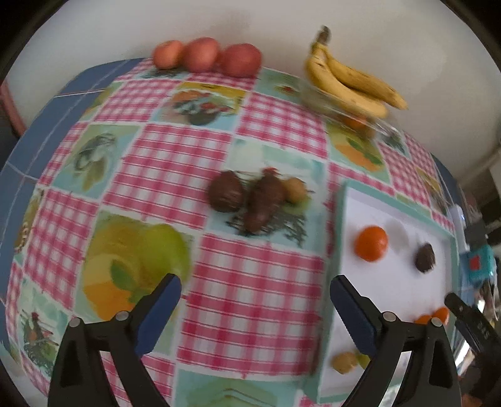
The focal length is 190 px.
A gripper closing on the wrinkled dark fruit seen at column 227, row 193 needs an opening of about 3 cm.
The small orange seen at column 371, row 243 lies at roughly 17 cm from the camera.
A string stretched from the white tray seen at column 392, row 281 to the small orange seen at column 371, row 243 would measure 8 cm.
